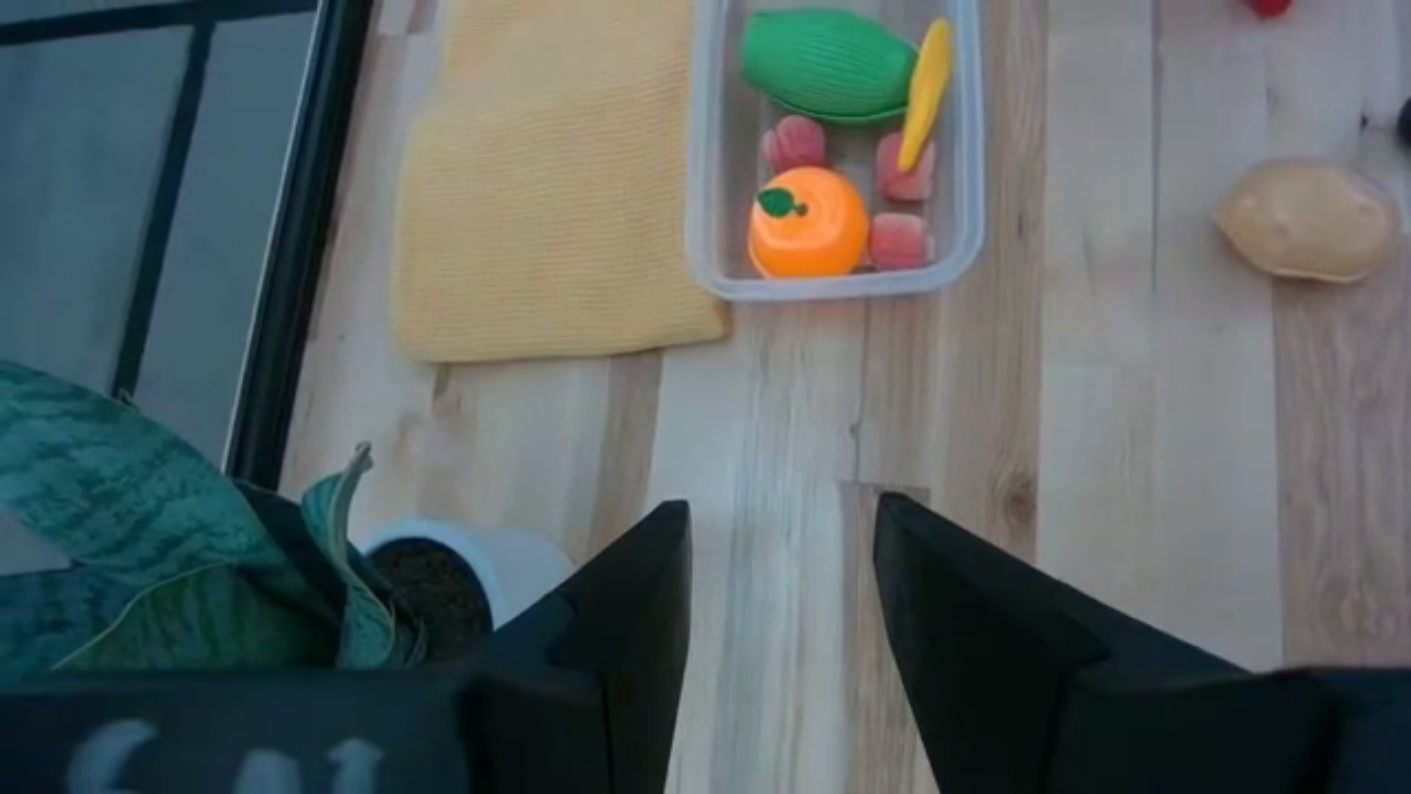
Suppose the tan potato was accidentally set down in the small pink toy fruit at pixel [898, 245]'s spot. To return it, should it go left or right in this view?
[a] left
[b] right
b
To push the tan potato off the farther of the photo's left and right edges, which side of it do I poke, left or right?
[a] right
[b] left
a
